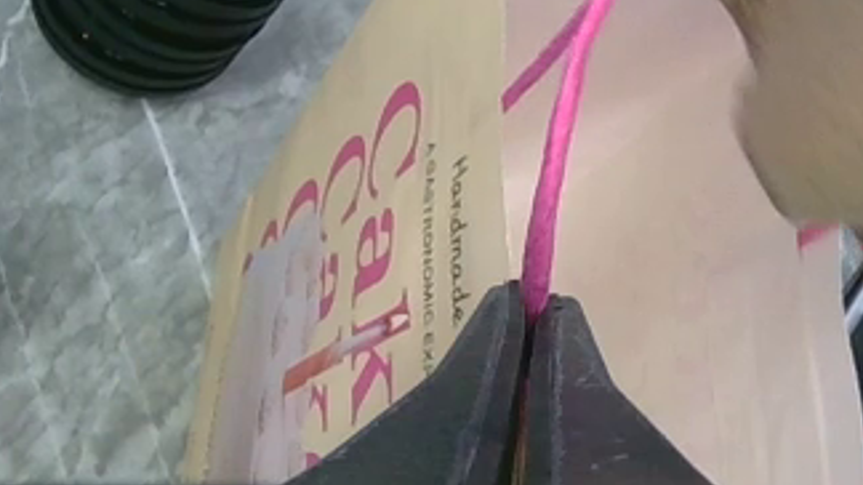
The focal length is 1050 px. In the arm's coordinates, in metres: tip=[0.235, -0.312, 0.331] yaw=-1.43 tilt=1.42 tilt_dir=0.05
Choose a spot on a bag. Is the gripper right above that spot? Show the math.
Bag: pixel (384, 214)
Where the gripper would land: (538, 317)
Error right in the picture ~ 0.004 m
Error up in the picture ~ 0.054 m
Picture right, in the arm's axes = (cos(yaw), sin(yaw)) = (cos(-1.43), sin(-1.43)) = (0.140, -0.990)
Picture up, in the arm's axes = (-sin(yaw), cos(yaw)) = (0.990, 0.140)
Move = error right * picture right + error up * picture up = 0.004 * (0.140, -0.990) + 0.054 * (0.990, 0.140) = (0.054, 0.004) m
New position = tip + move = (0.235, -0.312) + (0.054, 0.004) = (0.289, -0.308) m
Length of the move = sqrt(0.054**2 + 0.004**2) = 0.054 m
Lined up (within 0.02 m)? 0.054 >= 0.02, so no
